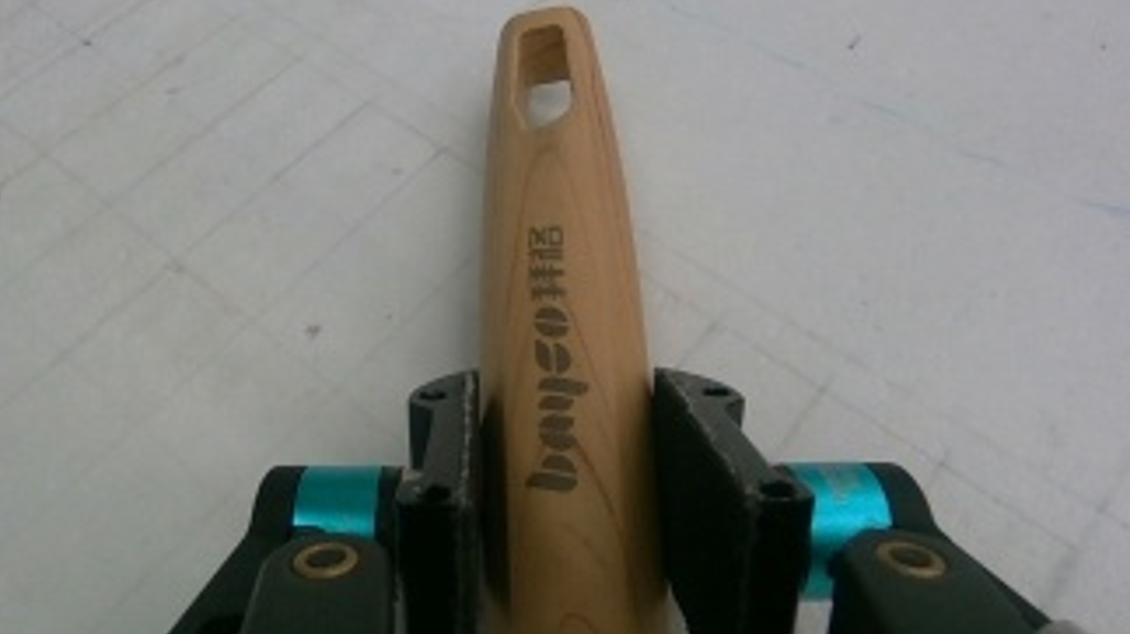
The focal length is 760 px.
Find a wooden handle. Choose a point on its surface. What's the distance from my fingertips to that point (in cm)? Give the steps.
Where the fingertips would meet: at (549, 453), depth ≈ 11.2 cm
Wooden handle: at (571, 411), depth ≈ 8.6 cm
Ahead = object depth - fingertip depth = 8.6 - 11.2 = -2.6 cm
Right of the fingertips ≈ 0.0 cm
Down from the fingertips ≈ -0.6 cm
Distance = √(ahead² + right² + down²) = √((-2.6)² + 0.0² + (-0.6)²) = 2.7 cm
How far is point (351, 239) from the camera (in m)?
0.13
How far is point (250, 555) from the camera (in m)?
0.07
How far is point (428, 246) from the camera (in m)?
0.13
